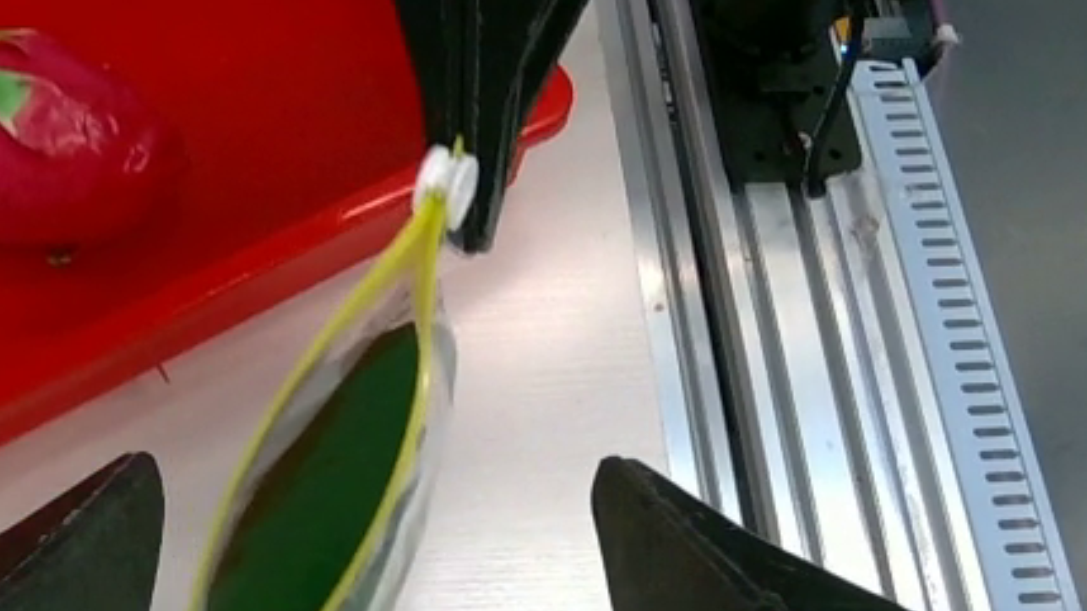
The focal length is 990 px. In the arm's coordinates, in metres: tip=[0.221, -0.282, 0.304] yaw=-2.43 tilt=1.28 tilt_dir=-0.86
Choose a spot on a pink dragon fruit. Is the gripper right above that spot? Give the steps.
Pink dragon fruit: pixel (31, 145)
Spot straight below the gripper: (386, 547)
Offset right in the image: about -0.151 m
Offset up in the image: about 0.203 m
Image right, in the arm's axes = (cos(yaw), sin(yaw)) = (cos(-2.43), sin(-2.43)) = (-0.757, -0.653)
Image up, in the arm's axes = (-sin(yaw), cos(yaw)) = (0.653, -0.757)
Move = offset right * image right + offset up * image up = -0.151 * (-0.757, -0.653) + 0.203 * (0.653, -0.757) = (0.247, -0.055) m
Goal = tip + move = (0.221, -0.282) + (0.247, -0.055) = (0.468, -0.337) m
Length of the move = sqrt(0.247^2 + (-0.055)^2) = 0.253 m
Lined up (within 0.02 m)? 0.253 >= 0.02, so no
